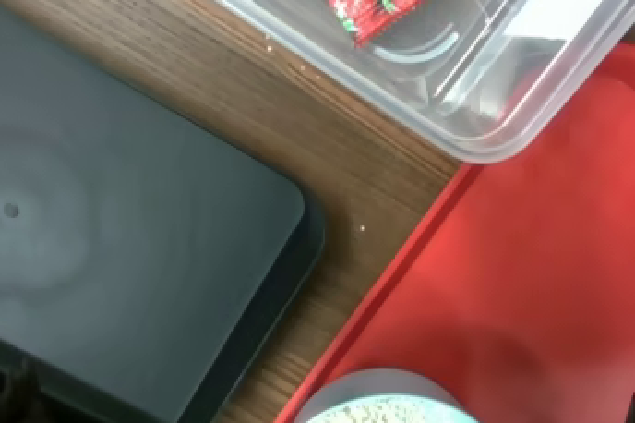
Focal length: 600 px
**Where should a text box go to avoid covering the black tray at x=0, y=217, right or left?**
right

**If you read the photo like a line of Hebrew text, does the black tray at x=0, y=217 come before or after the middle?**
after

